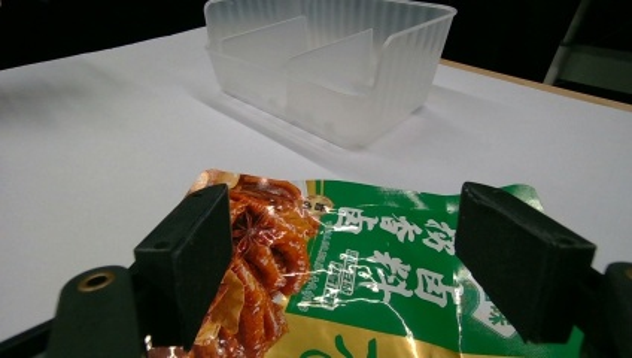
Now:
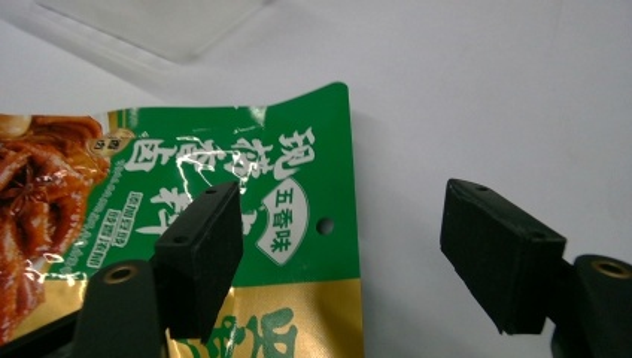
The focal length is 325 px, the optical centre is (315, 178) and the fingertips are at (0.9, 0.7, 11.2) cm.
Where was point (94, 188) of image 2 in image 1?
[310, 241]
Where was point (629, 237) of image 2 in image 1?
out of view
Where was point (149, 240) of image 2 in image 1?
[373, 294]
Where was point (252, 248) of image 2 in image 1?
[468, 317]
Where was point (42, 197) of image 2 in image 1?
[263, 241]
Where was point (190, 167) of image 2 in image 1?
[393, 237]
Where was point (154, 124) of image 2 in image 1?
[349, 196]
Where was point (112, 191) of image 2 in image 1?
[328, 246]
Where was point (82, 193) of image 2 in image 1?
[299, 243]
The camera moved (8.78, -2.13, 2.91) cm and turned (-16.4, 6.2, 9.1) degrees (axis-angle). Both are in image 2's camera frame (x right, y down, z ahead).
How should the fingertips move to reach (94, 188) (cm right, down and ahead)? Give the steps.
In image 1: (310, 241)
Lens distortion: small
Corrected for the turn = (310, 241) rotated by (16.4, -6.2, -9.1) degrees = (277, 150)
Parallax in x = 277 − 94 = 183 px
Pixels from centre = 277 − 315 = -38 px
Depth = (focal length × move right − pixels from centre × move ahead) / parallax = (325 × 8.78 − (-38) × 2.91) / 183 = (2853.5 − (-110.58)) / 183 = 2964.08 / 183 = 16.2 cm
Right of the camera = (x − centre x) × depth / focal length = (94 − 315) × 16.2 / 325 = -11.0 cm
Down from the camera = (y − centre y) × depth / focal length = (188 − 178) × 16.2 / 325 = 0.5 cm
Offset = (right, down, depth) − fingertips = (-11.0, 0.5, 16.2) − (0.9, 0.7, 11.2) = (-11.9, -0.2, 5.0) cm
Between the fingers? no
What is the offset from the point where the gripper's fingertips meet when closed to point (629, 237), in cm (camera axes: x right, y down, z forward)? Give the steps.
In image 1: out of view, so can't triangulate
Depth by eye ≈ 14.1 cm
Right of the camera = (x − centre x) × depth / focal length = (629 − 315) × 14.1 / 325 = 13.6 cm
Down from the camera = (y − centre y) × depth / focal length = (237 − 178) × 14.1 / 325 = 2.6 cm
Offset = (right, down, depth) − fingertips = (13.6, 2.6, 14.1) − (0.9, 0.7, 11.2) = (12.7, 1.9, 2.9) cm
Between the fingers? no
